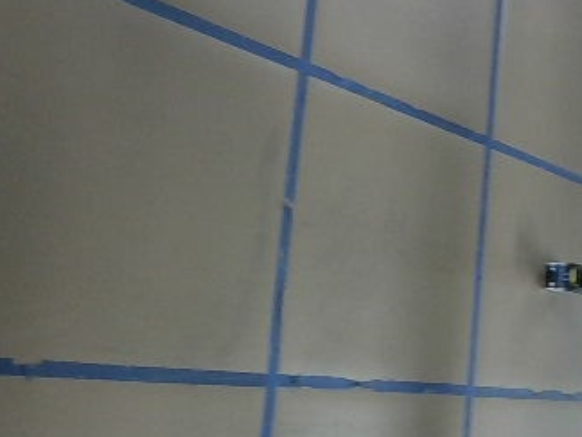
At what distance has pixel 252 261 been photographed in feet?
1.99

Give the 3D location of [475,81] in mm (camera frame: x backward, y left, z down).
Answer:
(-760, -168, -125)

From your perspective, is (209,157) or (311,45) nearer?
(209,157)

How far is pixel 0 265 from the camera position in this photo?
1.629 ft

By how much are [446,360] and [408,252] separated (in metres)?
0.11

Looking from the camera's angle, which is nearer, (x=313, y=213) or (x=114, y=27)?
(x=114, y=27)

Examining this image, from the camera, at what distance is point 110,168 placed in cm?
53.9

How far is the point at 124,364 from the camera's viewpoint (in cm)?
54.5

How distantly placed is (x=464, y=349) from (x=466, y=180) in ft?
0.51

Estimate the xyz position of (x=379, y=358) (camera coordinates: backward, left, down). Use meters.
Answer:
(-0.689, -0.073, 0.116)

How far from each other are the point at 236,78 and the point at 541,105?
0.37 metres

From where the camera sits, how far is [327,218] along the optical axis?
653 mm

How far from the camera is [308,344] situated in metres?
0.64

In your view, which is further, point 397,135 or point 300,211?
point 397,135

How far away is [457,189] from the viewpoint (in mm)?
750

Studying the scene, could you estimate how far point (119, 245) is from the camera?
542mm

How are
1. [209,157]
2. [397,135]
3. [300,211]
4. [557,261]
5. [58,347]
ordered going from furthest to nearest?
[557,261] > [397,135] > [300,211] > [209,157] > [58,347]

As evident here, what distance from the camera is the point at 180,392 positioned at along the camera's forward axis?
0.57 m

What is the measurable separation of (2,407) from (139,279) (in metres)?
0.11

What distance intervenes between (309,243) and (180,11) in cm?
19.1

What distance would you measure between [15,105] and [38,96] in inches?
0.59

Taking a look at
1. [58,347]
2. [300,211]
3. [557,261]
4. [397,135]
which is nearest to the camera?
[58,347]

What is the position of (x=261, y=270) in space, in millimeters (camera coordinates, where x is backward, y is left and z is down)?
(-612, 21, 38)
